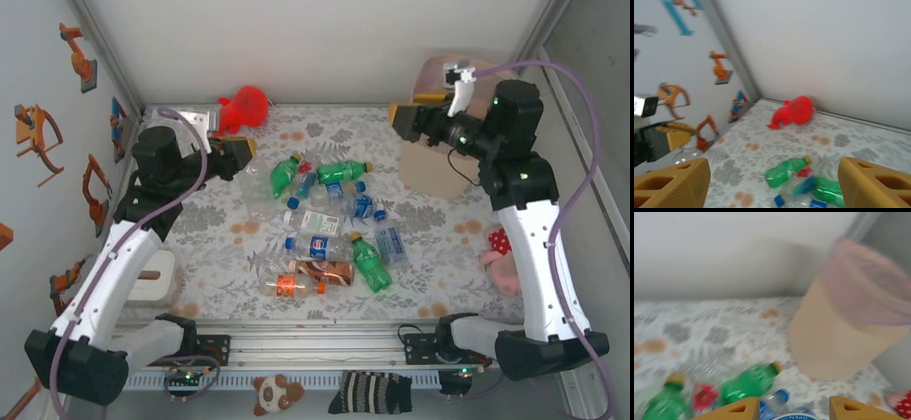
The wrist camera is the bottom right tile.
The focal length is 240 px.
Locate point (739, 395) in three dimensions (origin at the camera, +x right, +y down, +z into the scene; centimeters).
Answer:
(-6.0, 14.5, 43.0)

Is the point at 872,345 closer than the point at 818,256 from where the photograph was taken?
Yes

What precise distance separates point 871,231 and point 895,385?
0.592 metres

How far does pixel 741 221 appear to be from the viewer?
23.70 inches

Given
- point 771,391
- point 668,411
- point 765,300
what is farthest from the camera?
point 765,300

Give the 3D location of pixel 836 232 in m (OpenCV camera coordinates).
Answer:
(0.230, -0.300, 0.834)

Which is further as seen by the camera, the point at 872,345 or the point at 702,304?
the point at 702,304

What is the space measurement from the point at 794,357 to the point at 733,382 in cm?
22.6

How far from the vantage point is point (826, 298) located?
51.6 cm

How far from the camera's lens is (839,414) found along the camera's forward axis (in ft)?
0.235

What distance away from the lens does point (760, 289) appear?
838 mm

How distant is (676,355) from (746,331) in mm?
195

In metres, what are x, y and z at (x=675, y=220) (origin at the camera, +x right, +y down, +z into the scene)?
(-0.205, -0.202, 0.516)

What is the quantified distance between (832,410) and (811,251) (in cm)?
81.6

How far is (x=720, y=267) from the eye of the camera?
67.3cm

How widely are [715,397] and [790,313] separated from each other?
45.2 centimetres

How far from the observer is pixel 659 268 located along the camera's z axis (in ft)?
1.894

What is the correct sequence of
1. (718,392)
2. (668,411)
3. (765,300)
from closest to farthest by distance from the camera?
(668,411)
(718,392)
(765,300)

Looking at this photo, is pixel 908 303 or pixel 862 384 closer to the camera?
pixel 908 303

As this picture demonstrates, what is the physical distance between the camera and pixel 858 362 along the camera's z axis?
0.583 metres

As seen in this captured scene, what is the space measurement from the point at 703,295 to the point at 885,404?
2.055 feet

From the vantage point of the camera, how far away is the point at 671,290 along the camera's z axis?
0.639 meters

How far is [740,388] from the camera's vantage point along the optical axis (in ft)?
1.439
